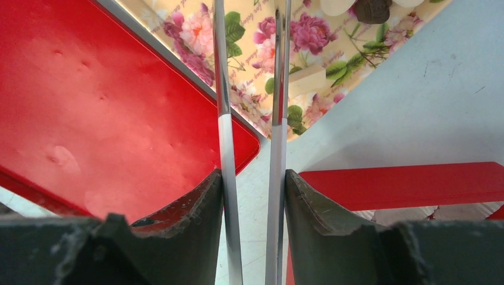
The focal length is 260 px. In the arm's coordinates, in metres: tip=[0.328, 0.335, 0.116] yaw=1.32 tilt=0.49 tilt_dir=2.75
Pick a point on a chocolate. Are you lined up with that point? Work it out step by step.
Chocolate: at (378, 12)
Going straight down, the gripper lands at: (246, 123)
Offset right in the picture: about 0.111 m
Offset up in the picture: about 0.090 m
Picture right, in the arm's axes = (cos(yaw), sin(yaw)) = (cos(1.32), sin(1.32)) = (0.248, 0.969)
Picture up, in the arm's axes = (-sin(yaw), cos(yaw)) = (-0.969, 0.248)
Move = offset right * picture right + offset up * picture up = 0.111 * (0.248, 0.969) + 0.090 * (-0.969, 0.248) = (-0.060, 0.130) m
Target = tip + move = (0.328, 0.335) + (-0.060, 0.130) = (0.268, 0.465) m
Distance to move = sqrt((-0.060)^2 + 0.130^2) = 0.143 m
Lined up (within 0.02 m)? 0.143 >= 0.02, so no
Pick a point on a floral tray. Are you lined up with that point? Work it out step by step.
Floral tray: at (345, 44)
Going straight down, the gripper lands at: (246, 123)
Offset right in the picture: about 0.090 m
Offset up in the picture: about 0.065 m
Picture right, in the arm's axes = (cos(yaw), sin(yaw)) = (cos(1.32), sin(1.32)) = (0.248, 0.969)
Picture up, in the arm's axes = (-sin(yaw), cos(yaw)) = (-0.969, 0.248)
Move = offset right * picture right + offset up * picture up = 0.090 * (0.248, 0.969) + 0.065 * (-0.969, 0.248) = (-0.041, 0.103) m
Target = tip + move = (0.328, 0.335) + (-0.041, 0.103) = (0.287, 0.438) m
Distance to move = sqrt((-0.041)^2 + 0.103^2) = 0.111 m
Lined up (within 0.02 m)? 0.111 >= 0.02, so no
